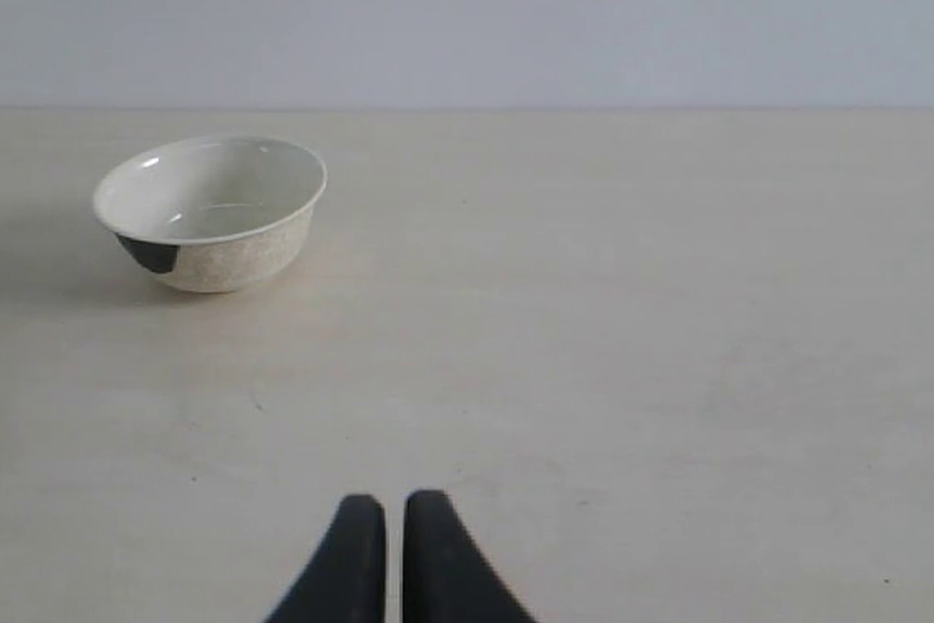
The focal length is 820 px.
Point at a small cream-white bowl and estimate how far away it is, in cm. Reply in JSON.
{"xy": [211, 214], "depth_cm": 50.2}
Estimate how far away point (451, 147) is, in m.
0.603
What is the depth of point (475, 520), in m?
0.329
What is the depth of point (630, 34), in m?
0.605
